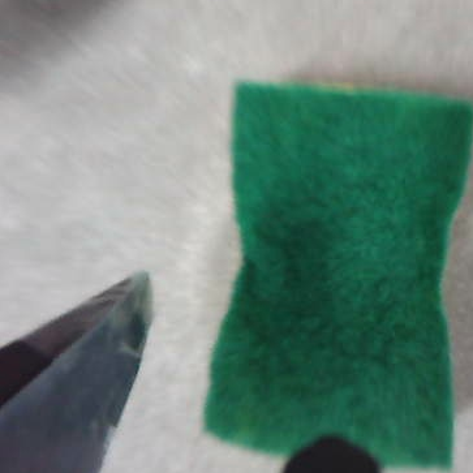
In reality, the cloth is 57 mm wide.
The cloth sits 161 mm from the camera.
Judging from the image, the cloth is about 94 mm long.
